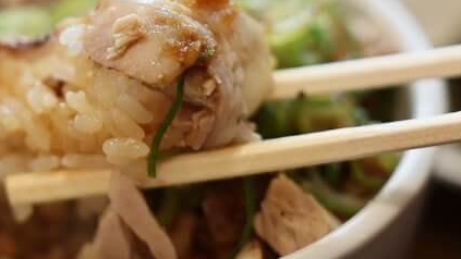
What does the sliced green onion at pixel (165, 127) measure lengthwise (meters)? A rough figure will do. roughly 0.02 metres
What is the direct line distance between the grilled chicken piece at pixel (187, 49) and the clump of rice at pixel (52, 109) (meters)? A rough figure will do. roughly 0.03 metres
